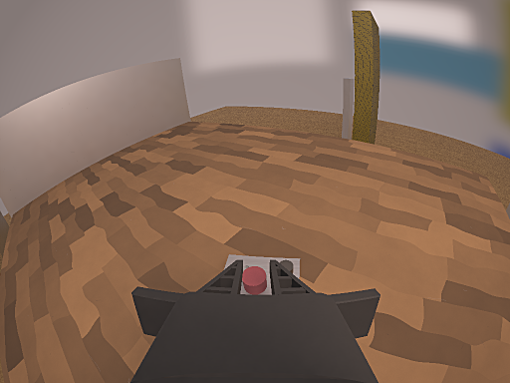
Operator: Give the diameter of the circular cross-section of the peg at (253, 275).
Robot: 2.2 cm
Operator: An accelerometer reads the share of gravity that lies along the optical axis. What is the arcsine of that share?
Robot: 32°
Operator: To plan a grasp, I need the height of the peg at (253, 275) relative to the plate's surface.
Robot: 1.6 cm
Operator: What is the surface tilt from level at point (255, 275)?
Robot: 0°
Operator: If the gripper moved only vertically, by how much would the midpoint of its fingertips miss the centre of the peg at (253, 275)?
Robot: 3.7 cm
